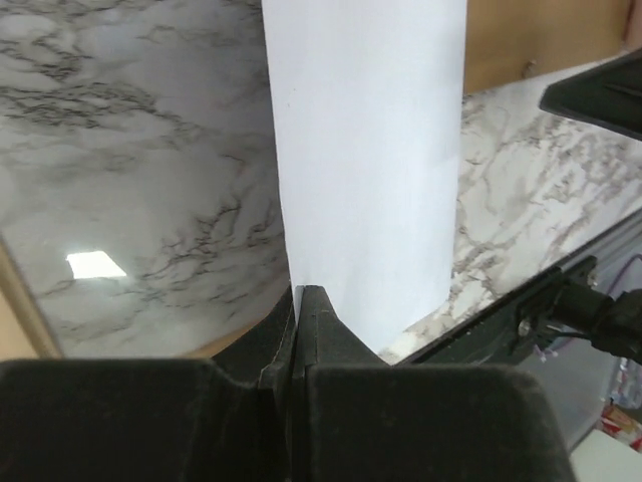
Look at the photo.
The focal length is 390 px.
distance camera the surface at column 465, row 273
0.437 meters
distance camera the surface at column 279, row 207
0.280 meters
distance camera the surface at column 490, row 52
0.343 meters
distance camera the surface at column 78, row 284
0.223 meters
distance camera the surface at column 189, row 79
0.221 meters
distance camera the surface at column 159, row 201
0.234 meters
